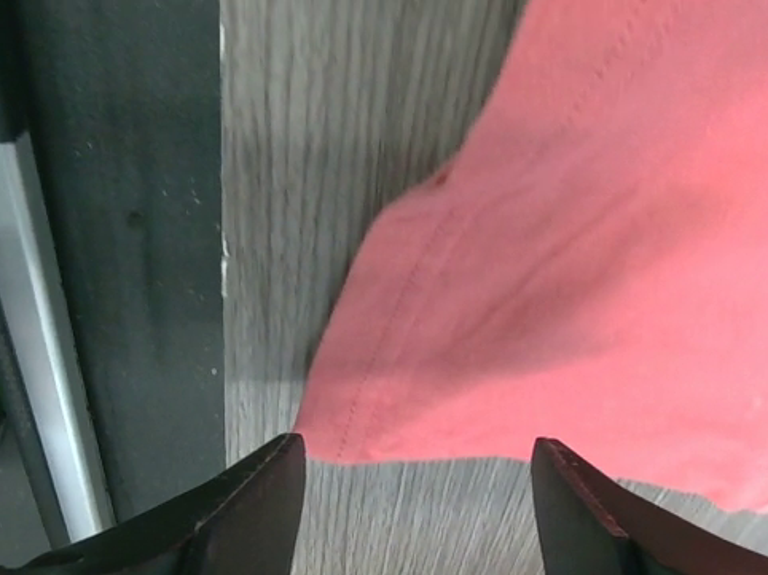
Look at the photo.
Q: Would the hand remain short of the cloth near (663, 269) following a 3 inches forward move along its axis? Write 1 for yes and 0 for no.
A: 0
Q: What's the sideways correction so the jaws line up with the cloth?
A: right 2.5 inches
